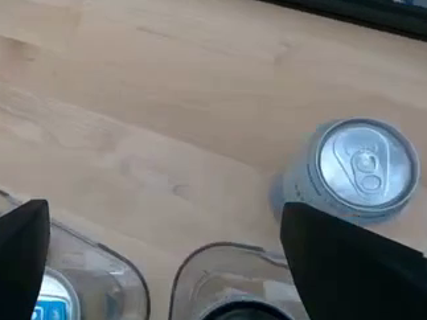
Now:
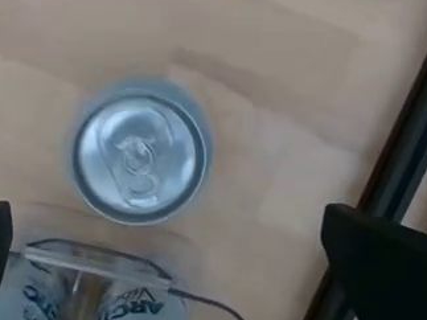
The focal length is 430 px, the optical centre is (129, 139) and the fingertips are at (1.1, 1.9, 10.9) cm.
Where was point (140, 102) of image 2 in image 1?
[361, 123]
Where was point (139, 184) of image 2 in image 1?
[369, 181]
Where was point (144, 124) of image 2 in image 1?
[366, 138]
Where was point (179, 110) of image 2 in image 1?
[389, 128]
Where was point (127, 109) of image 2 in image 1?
[349, 128]
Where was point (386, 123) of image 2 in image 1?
out of view
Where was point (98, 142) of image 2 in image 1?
[333, 150]
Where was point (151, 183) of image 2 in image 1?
[378, 180]
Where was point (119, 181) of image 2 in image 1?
[353, 179]
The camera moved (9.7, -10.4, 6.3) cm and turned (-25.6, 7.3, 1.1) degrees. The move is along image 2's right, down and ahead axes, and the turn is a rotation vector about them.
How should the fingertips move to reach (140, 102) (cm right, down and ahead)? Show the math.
Match in image 1: (361, 123)
Lens distortion: small
Corrected for the turn = (361, 123) rotated by (25.6, -7.3, -1.1) degrees = (315, -84)
Parallax in y = -84 - 102 = -186 px
Pixels from centre = -84 - 139 = -223 px
Depth = (focal length * move down - pixels from centre * move ahead) / parallax = (430 * (-10.4) - (-223) * 6.3) / (-186) = (-4472 - (-1404.9)) / (-186) = -3067.1 / (-186) = 16.5 cm
Right of the camera = (x - centre x) * depth / focal length = (140 - 129) * 16.5 / 430 = 0.4 cm
Down from the camera = (y - centre y) * depth / focal length = (102 - 139) * 16.5 / 430 = -1.4 cm
From the fingertips = (right, down, depth) - fingertips = (0.4, -1.4, 16.5) - (1.1, 1.9, 10.9) = (-0.7, -3.3, 5.6) cm
Between the fingers? no
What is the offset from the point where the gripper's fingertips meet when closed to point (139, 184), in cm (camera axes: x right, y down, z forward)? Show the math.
Match in image 1: (369, 181)
Lens distortion: small
Corrected for the turn = (369, 181) rotated by (25.6, -7.3, -1.1) degrees = (312, -19)
Parallax in y = -19 - 184 = -203 px
Pixels from centre = -19 - 139 = -158 px
Depth = (focal length * move down - pixels from centre * move ahead) / parallax = (430 * (-10.4) - (-158) * 6.3) / (-203) = (-4472 - (-995.4)) / (-203) = -3476.6 / (-203) = 17.1 cm
Right of the camera = (x - centre x) * depth / focal length = (139 - 129) * 17.1 / 430 = 0.4 cm
Down from the camera = (y - centre y) * depth / focal length = (184 - 139) * 17.1 / 430 = 1.8 cm
From the fingertips = (right, down, depth) - fingertips = (0.4, 1.8, 17.1) - (1.1, 1.9, 10.9) = (-0.7, -0.1, 6.2) cm
Between the fingers? no
